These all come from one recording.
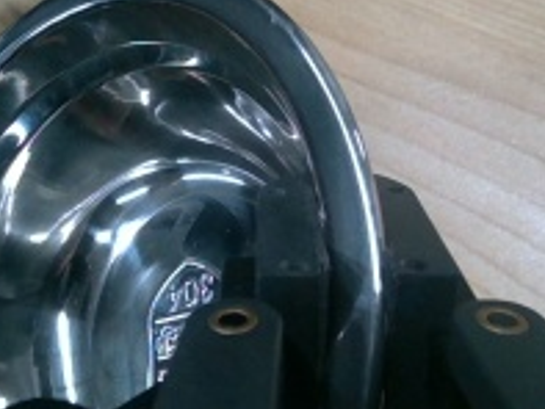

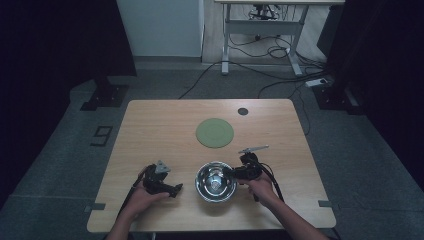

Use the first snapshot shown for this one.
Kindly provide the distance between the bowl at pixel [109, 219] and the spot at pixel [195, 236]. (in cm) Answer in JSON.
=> {"value_cm": 3.0}
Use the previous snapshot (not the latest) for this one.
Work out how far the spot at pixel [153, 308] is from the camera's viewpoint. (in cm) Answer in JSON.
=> {"value_cm": 16.8}
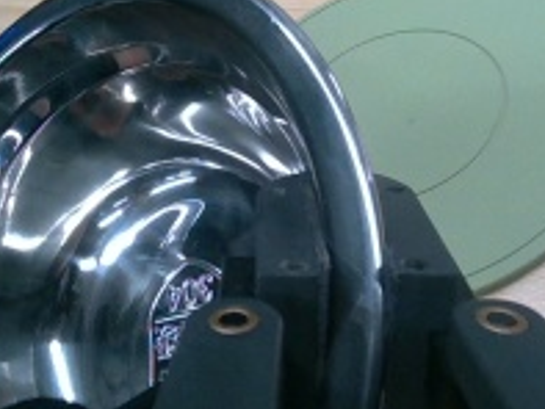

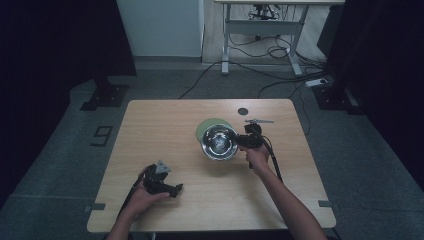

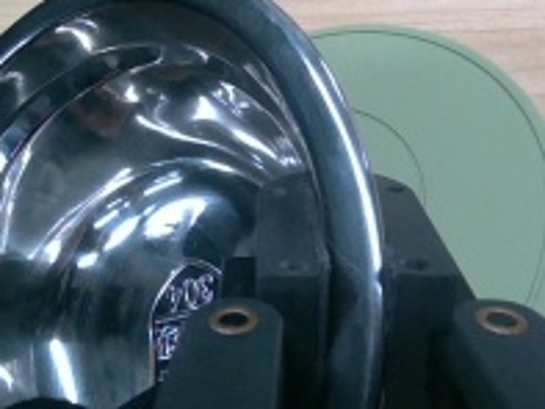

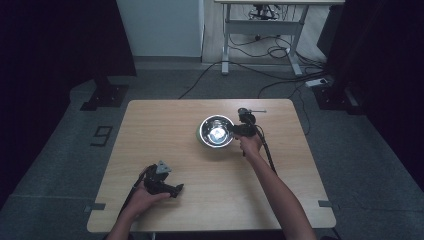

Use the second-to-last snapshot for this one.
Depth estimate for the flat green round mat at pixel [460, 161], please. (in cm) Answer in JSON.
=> {"value_cm": 17.9}
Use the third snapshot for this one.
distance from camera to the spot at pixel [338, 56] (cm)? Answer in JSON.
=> {"value_cm": 25.7}
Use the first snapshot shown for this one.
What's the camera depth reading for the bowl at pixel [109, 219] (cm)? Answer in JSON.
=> {"value_cm": 17.9}
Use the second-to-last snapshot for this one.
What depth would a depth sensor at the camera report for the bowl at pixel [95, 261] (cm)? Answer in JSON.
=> {"value_cm": 18.0}
